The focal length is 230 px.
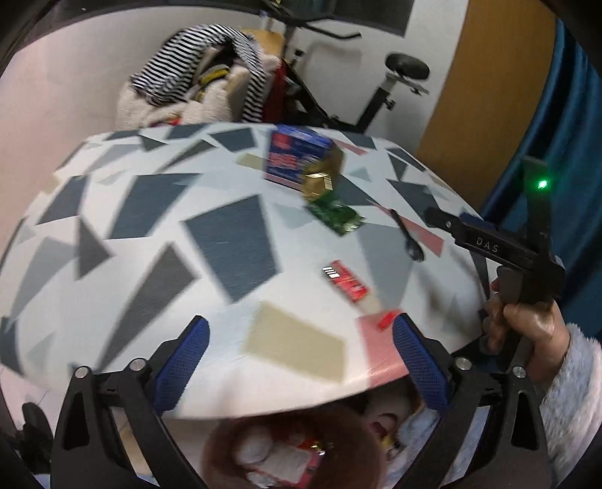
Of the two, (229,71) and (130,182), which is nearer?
(130,182)

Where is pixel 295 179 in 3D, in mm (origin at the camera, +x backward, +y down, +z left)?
(-319, -100, 5)

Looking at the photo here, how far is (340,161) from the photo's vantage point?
11.30 inches

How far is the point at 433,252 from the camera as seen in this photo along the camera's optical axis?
294mm

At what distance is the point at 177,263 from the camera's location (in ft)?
0.690

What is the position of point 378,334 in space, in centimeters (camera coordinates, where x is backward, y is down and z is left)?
(-19.8, 7.9, -7.4)

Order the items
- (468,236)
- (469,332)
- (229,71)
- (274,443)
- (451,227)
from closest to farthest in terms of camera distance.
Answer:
(468,236) → (451,227) → (469,332) → (274,443) → (229,71)

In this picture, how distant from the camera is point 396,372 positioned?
0.590 ft

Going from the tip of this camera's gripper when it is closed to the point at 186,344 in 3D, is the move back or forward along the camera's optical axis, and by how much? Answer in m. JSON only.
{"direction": "back", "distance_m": 0.046}

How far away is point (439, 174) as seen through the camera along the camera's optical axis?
2.056ft

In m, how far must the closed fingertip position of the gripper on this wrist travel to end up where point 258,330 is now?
0.071

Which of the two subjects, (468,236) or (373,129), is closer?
(468,236)

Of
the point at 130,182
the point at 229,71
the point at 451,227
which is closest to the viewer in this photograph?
the point at 451,227

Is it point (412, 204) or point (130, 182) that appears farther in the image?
point (412, 204)

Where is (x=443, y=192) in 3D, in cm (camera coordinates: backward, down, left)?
(-45.8, -13.7, -34.0)

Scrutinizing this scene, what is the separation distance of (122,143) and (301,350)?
0.567m

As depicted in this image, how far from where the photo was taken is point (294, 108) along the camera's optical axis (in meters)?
1.060

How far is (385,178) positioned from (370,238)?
20.5cm

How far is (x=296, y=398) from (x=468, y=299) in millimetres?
251

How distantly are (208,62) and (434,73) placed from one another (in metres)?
1.065

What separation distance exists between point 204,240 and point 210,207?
58mm

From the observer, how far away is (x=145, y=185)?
286 mm

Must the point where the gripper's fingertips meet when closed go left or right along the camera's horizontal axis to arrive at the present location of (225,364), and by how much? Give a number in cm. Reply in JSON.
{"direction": "left", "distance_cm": 5.7}

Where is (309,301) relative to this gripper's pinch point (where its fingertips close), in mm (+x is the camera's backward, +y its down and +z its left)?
(-80, 13, -10)

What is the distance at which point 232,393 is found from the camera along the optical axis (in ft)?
0.477

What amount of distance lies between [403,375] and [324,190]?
0.230 metres

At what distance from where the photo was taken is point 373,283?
23.8 cm
